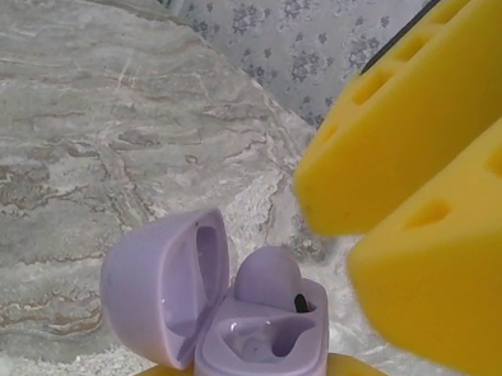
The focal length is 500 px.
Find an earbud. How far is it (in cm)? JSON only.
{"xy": [270, 279], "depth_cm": 9.2}
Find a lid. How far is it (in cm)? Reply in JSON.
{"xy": [164, 275], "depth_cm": 7.5}
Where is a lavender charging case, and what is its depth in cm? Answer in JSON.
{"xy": [252, 334], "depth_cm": 8.4}
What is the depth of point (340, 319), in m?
0.410
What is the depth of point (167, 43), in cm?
61.9
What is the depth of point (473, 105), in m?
0.101
